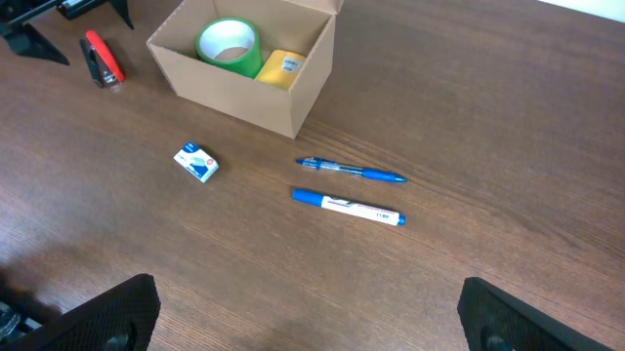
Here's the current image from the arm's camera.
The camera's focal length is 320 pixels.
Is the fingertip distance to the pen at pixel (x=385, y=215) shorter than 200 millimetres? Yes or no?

no

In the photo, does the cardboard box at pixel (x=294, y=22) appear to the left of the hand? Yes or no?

yes

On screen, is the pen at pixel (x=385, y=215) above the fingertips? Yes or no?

yes

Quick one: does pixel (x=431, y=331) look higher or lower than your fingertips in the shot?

lower

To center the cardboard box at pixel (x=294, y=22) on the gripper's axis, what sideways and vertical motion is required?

left 24 millimetres, then up 81 millimetres

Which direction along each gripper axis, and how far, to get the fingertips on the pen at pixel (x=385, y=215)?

right 88 millimetres, then down 131 millimetres, then forward 253 millimetres

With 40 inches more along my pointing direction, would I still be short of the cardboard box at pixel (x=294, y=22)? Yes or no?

no

